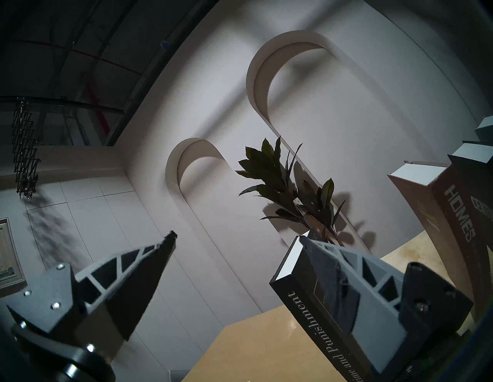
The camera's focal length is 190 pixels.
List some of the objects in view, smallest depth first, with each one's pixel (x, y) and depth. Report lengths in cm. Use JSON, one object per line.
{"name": "black book", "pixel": [295, 281], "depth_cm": 22.4}
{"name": "green potted plant", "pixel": [311, 208], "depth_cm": 133.7}

